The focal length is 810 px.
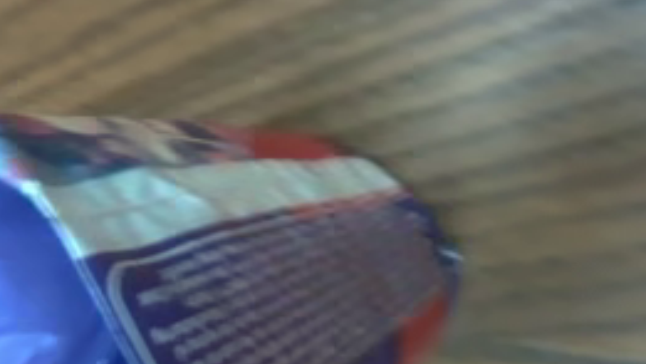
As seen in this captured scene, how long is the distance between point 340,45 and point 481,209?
0.047 meters

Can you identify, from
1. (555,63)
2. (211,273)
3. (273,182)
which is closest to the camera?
(211,273)

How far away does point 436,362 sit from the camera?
17.7 centimetres

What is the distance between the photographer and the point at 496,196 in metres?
0.172

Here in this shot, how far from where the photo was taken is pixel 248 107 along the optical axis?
19.2cm

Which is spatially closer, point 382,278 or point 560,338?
point 382,278

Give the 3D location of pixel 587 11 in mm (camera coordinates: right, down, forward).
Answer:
(50, -32, 165)

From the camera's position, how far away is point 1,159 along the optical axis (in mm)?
79

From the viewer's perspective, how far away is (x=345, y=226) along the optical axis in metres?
0.131

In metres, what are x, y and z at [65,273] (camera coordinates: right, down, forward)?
(-0.024, 0.008, 0.073)

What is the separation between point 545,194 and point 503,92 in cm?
2.2

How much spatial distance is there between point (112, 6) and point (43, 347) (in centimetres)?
14.8

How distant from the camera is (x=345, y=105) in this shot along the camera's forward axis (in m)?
0.183

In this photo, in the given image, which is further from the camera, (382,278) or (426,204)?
(426,204)

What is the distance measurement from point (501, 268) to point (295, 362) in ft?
0.288

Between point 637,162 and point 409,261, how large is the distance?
0.162ft

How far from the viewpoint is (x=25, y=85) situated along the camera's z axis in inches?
8.50

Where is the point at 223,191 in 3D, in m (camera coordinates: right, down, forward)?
(-0.013, 0.001, 0.106)

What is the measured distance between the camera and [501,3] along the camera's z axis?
0.171 m

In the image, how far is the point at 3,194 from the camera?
0.076 metres

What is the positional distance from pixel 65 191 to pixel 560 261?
11.6cm

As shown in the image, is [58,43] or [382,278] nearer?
[382,278]

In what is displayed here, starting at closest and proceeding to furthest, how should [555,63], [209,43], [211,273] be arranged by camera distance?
[211,273] < [555,63] < [209,43]
